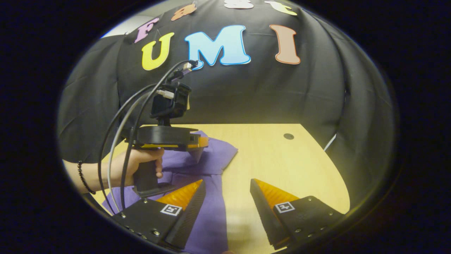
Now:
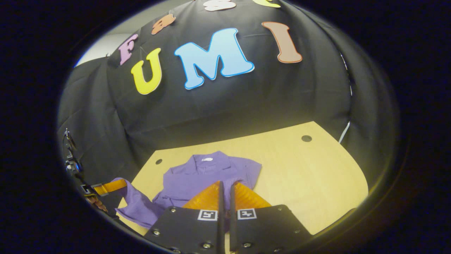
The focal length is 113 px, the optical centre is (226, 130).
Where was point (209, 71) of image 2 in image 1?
[210, 57]
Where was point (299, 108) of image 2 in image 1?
[287, 106]
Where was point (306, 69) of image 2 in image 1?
[302, 72]
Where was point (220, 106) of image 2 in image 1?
[211, 90]
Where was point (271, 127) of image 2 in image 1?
[256, 120]
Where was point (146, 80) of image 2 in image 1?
[153, 58]
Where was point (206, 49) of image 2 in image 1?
[213, 39]
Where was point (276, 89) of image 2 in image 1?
[268, 84]
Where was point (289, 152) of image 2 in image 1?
[266, 143]
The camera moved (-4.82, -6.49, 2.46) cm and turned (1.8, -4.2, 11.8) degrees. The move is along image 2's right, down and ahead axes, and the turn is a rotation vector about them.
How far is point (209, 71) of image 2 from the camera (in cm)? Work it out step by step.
Match in image 1: (210, 57)
Lens distortion: too large to triangulate
Depth by eye ≈ 44.8 cm
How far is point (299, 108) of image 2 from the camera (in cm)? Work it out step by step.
Match in image 1: (287, 106)
Lens distortion: too large to triangulate
Depth by eye ≈ 50.6 cm
